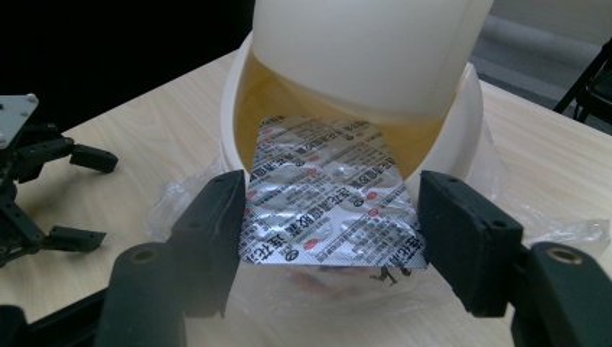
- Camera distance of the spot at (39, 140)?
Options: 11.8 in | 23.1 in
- 11.8 in
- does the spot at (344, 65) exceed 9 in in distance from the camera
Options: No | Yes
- No
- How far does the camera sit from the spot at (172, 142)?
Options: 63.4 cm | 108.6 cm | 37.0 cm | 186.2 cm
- 37.0 cm
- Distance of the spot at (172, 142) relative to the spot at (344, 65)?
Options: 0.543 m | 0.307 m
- 0.307 m
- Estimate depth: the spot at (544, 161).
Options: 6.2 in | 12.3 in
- 12.3 in
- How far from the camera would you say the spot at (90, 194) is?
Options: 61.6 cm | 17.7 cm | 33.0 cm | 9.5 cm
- 33.0 cm
